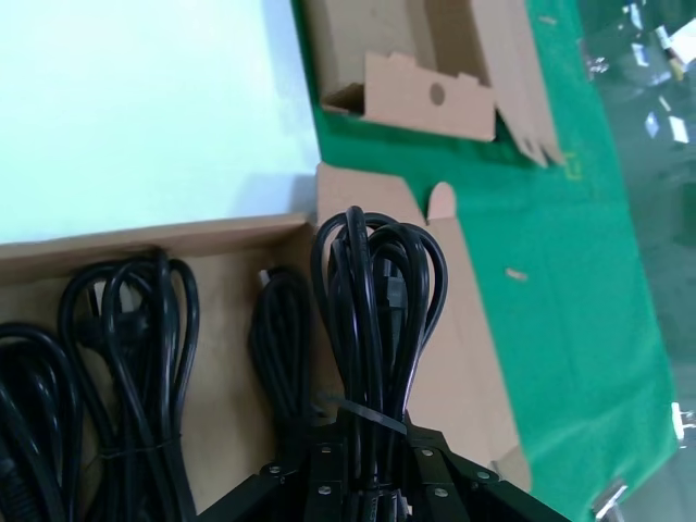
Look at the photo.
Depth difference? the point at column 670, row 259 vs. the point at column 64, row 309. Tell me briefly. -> Approximately 2.447 m.
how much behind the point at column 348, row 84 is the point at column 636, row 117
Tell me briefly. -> It's 2.430 m farther away.
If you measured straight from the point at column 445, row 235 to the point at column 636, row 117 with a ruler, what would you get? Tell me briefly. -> ~3.083 m
